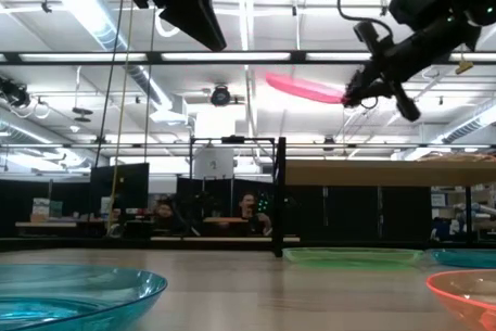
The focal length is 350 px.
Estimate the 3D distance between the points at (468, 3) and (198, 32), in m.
0.40
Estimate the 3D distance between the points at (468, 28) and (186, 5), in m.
0.42
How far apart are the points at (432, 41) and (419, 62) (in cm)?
3.3
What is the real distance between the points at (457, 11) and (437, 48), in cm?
8.2
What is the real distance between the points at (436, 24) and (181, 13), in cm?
38.9
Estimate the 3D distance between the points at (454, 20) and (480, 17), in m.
0.04
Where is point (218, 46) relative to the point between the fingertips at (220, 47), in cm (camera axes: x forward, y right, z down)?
-1.6, -0.1, 0.6
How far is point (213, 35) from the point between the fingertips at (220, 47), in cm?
2.6
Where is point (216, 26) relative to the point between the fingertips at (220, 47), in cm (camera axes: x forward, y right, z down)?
0.3, -0.6, -2.8
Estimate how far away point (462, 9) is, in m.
0.58
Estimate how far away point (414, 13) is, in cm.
57.1
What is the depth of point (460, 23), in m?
0.53
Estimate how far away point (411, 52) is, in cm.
55.2
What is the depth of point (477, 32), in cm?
52.4
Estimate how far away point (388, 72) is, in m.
0.57
